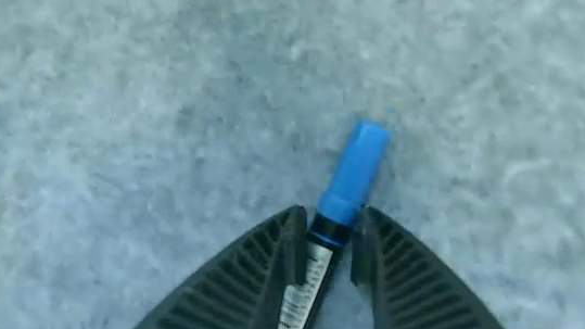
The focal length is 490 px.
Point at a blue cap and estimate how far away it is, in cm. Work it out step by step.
Pixel: (340, 203)
Endpoints: (333, 219), (378, 124)
Apparent span = sqrt((378 - 333)^2 + (219 - 124)^2) = 105 px
Actual span ≈ 2.8 cm
Distance from the camera = focal length * actual span / apparent span = 490 * 2.8 / 105 = 13.1 cm
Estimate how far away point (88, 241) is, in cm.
15.1
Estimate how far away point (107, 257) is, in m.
0.15
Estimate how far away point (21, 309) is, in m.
0.15
